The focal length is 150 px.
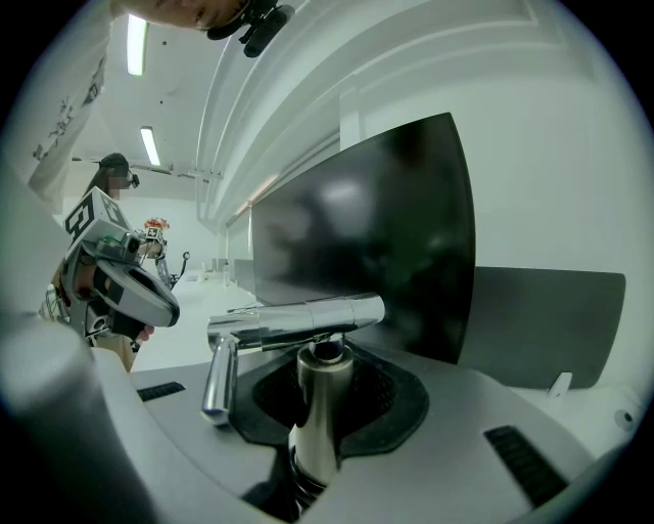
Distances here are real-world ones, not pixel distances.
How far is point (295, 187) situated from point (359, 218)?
19.4cm

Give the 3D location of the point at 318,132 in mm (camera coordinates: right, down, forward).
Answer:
(-58, -786, 782)

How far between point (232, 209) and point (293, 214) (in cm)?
252.0

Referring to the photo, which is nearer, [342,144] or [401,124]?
[401,124]

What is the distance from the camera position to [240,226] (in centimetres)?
227.7

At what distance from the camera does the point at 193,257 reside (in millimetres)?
2873

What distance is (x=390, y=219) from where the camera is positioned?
201mm

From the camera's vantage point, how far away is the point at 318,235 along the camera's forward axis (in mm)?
299

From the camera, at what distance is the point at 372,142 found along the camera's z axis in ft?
0.666

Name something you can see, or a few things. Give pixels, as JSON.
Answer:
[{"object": "post", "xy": [318, 400]}]

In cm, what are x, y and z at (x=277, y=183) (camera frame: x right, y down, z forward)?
(-46.7, -72.1, 130.9)

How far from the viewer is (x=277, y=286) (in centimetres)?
43.1

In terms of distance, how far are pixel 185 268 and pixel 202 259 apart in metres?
0.449

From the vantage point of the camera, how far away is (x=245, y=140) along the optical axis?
1.162 metres

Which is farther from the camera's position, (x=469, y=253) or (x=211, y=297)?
(x=211, y=297)

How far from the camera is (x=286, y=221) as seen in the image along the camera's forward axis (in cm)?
37.1

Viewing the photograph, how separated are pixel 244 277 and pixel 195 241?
3.099m

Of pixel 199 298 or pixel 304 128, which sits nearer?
pixel 304 128
